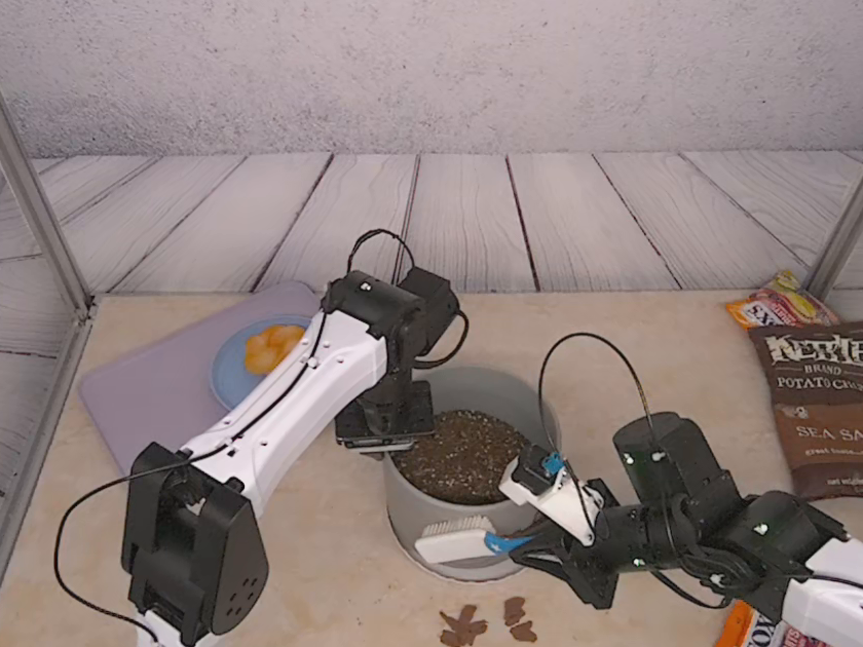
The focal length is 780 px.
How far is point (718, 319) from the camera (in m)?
1.21
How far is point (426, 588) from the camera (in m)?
0.92
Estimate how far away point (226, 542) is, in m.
0.51
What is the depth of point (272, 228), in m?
1.17
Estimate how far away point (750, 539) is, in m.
0.55
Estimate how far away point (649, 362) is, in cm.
115.5
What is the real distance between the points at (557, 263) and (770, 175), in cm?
32.5
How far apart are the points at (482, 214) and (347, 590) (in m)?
0.57
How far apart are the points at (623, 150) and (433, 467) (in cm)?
51.9
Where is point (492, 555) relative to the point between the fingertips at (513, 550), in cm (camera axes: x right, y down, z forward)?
-1.8, 0.8, 1.7
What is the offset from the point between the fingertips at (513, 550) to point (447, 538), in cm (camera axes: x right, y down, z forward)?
-6.1, 0.2, 5.9
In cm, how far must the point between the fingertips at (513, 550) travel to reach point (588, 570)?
10.6
